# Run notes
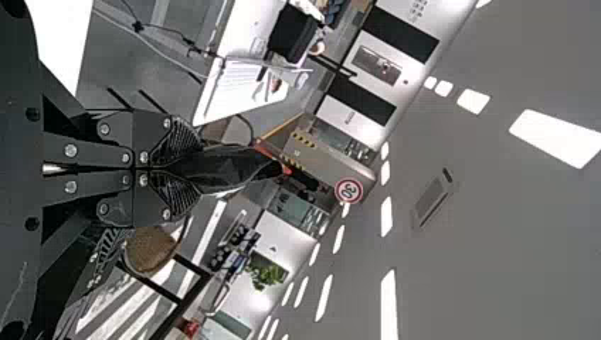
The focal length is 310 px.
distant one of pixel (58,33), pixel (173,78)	pixel (173,78)
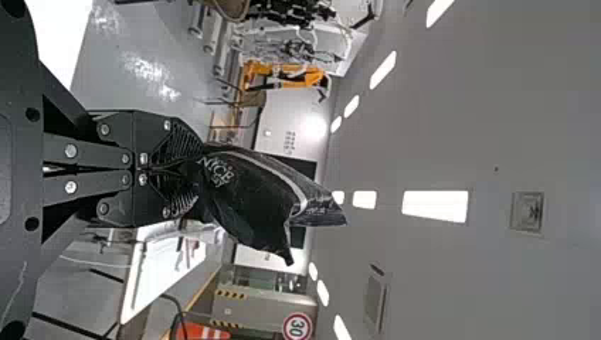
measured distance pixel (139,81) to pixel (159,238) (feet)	6
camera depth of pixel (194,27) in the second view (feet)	10
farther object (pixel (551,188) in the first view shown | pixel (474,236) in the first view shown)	pixel (474,236) in the first view shown
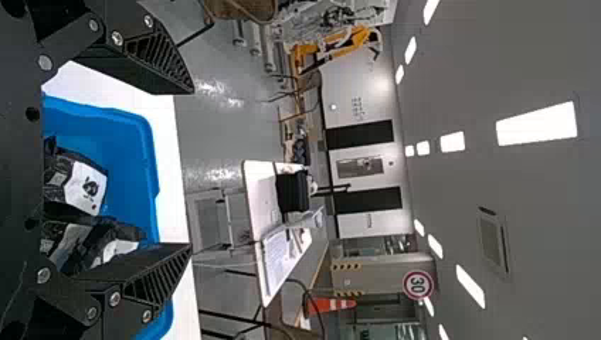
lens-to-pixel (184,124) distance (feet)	7
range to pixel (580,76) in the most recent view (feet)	7
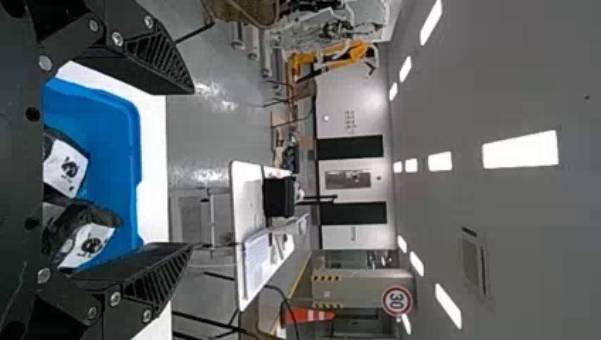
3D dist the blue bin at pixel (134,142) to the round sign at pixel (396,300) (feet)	17
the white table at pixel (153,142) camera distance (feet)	2
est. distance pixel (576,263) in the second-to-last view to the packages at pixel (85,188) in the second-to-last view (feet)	11
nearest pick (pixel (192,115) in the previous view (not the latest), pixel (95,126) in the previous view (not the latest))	pixel (95,126) in the previous view (not the latest)
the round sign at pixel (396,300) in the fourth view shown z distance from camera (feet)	16
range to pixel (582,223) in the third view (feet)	7
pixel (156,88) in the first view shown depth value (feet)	7
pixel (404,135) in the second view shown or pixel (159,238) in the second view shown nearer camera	pixel (159,238) in the second view shown
